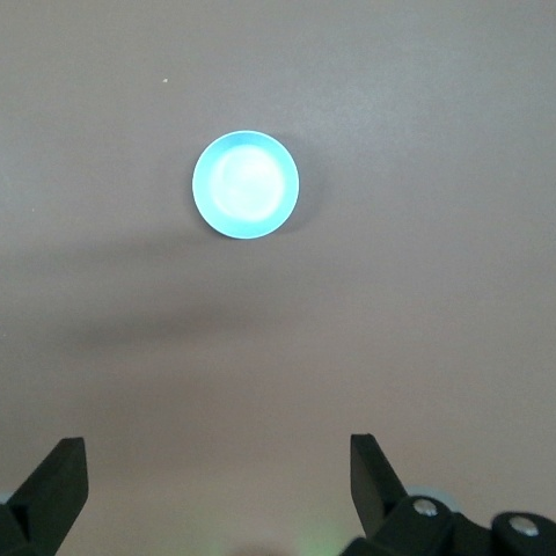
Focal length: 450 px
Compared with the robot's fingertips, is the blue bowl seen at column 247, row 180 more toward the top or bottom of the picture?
The blue bowl seen at column 247, row 180 is nearer the top of the picture than the robot's fingertips.
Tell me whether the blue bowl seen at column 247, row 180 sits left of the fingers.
No.
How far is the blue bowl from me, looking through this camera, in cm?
Looks like 54.2 cm.
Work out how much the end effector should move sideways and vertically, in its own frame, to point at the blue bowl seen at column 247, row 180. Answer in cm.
It's 1.3 cm to the right and 13.5 cm up.
